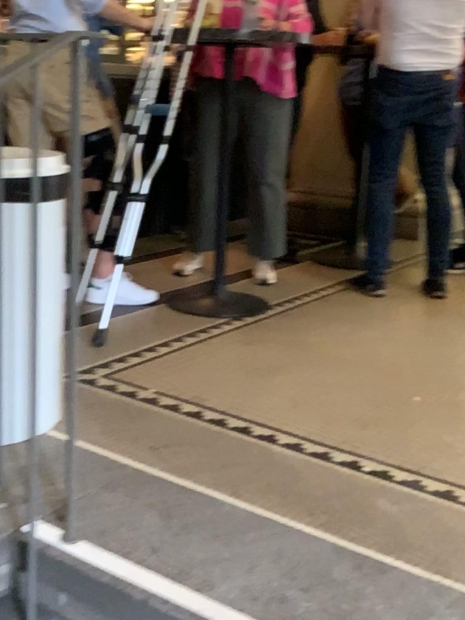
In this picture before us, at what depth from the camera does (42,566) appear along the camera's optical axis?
1.77 meters

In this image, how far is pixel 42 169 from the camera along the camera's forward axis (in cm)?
215

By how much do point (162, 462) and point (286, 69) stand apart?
2.09m

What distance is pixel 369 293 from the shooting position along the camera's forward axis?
4.01 m

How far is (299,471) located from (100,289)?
144 cm

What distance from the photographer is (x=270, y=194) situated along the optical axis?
4.13 m

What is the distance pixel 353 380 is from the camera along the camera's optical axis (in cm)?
287

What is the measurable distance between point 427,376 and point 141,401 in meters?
0.97

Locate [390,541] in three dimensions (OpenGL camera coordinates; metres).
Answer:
(0.32, -0.48, -1.89)

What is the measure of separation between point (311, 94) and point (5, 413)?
3.23 metres

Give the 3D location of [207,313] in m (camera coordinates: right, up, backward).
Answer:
(-0.10, -0.02, -3.55)

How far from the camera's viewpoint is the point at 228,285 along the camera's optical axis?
401 centimetres

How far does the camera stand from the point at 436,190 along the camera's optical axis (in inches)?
164

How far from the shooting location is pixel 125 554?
178 centimetres

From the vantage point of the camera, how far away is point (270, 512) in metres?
1.98

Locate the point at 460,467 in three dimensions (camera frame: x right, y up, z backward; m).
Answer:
(0.57, -0.39, -2.28)
